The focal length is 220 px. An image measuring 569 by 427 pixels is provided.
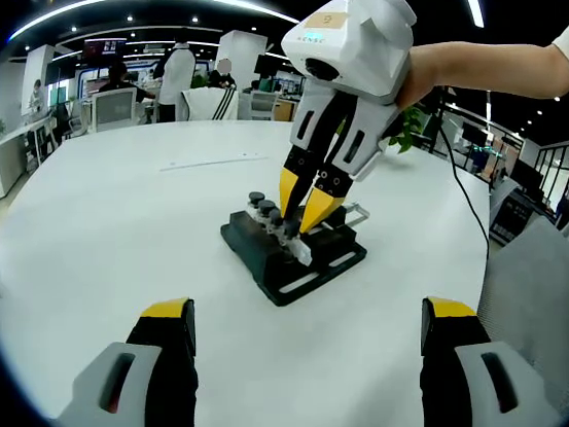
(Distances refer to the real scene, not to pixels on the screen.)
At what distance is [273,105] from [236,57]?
7.510ft

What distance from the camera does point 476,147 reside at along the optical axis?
331.0 centimetres

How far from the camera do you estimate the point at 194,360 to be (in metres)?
0.134

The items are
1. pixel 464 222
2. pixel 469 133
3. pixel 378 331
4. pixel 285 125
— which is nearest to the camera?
pixel 378 331

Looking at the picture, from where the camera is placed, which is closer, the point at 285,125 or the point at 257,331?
the point at 257,331

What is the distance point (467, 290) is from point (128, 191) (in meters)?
0.595

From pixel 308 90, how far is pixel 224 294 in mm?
205

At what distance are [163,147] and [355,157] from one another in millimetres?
599

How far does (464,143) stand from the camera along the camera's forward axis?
363.7 centimetres

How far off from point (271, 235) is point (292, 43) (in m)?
0.171

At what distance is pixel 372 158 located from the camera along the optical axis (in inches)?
5.75

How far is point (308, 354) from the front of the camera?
0.155 metres

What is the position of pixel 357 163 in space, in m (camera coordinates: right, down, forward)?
(0.053, -0.037, 0.151)

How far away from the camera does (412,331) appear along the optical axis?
175mm

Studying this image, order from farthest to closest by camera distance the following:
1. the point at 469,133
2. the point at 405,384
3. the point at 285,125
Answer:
the point at 469,133, the point at 285,125, the point at 405,384

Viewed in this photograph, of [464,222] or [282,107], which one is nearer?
[464,222]

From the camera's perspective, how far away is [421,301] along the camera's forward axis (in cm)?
21.1

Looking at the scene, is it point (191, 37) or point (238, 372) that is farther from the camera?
point (191, 37)

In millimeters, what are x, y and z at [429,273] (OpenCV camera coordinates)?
(210, 89, 259)

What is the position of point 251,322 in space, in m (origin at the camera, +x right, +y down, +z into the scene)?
(-0.031, 0.097, 0.177)

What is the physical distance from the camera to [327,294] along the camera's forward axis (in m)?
0.217

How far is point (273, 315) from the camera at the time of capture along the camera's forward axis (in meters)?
0.188

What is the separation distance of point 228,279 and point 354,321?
0.443ft
